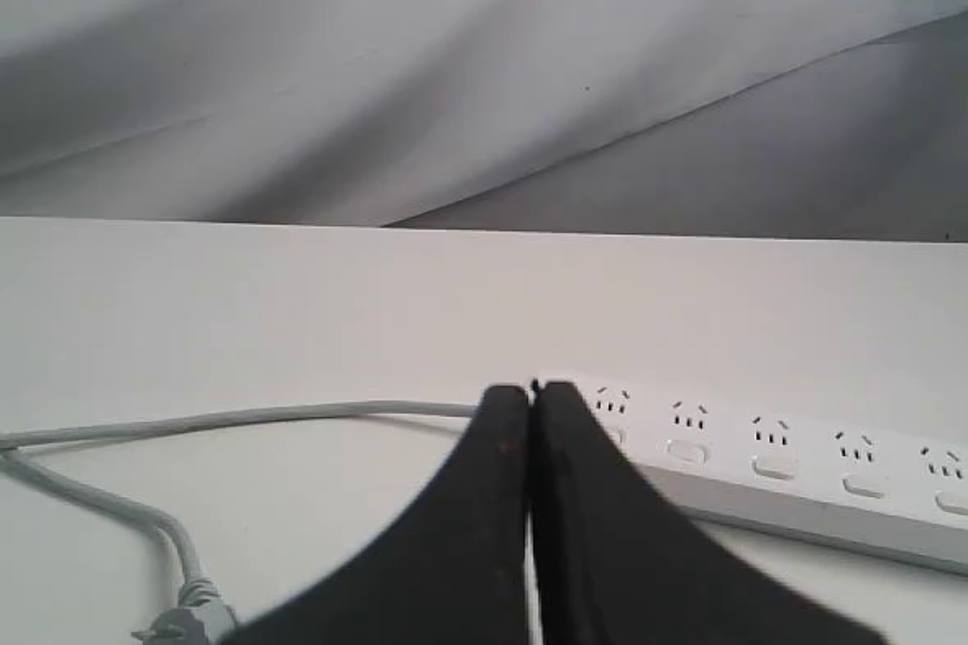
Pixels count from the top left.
Q: Are my finger tips less than 10 cm off from the power strip seen at (927,501)? Return JSON.
A: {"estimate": false}
